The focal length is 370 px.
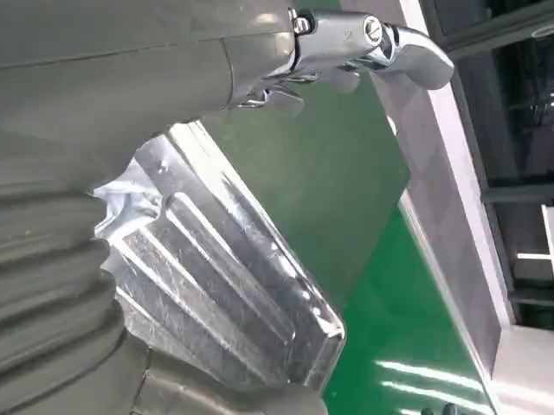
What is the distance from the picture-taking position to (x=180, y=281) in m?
0.291

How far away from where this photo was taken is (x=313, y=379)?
0.361m

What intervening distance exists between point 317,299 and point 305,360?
0.198 ft

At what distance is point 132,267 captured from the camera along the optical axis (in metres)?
0.265

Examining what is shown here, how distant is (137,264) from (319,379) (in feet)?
0.701

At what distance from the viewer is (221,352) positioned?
1.020ft

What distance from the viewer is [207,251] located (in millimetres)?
310

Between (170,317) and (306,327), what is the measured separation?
0.145 metres

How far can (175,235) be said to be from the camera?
0.954 feet

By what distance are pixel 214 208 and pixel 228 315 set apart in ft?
0.300

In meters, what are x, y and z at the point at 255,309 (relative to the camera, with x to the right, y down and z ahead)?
(-0.019, 0.092, 0.336)

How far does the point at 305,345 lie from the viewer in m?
0.368

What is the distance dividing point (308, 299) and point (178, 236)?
150 millimetres

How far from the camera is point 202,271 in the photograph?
0.306 metres

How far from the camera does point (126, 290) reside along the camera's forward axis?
0.855 feet

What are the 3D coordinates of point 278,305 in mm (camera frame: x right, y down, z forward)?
(2, 93, 352)

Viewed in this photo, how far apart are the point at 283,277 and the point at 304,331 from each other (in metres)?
0.061

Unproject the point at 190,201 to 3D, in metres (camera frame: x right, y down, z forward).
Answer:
(-0.068, -0.005, 0.302)
